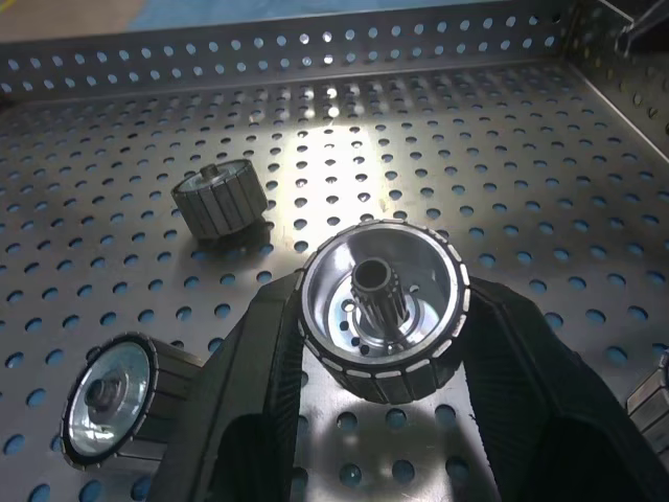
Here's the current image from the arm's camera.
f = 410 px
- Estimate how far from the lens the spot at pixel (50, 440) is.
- 12.8 cm
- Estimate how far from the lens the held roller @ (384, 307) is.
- 8.7 cm
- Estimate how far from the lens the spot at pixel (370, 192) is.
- 19.6 cm
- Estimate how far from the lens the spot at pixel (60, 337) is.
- 15.4 cm
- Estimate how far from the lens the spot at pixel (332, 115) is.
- 24.4 cm
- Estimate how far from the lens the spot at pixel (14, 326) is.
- 15.8 cm
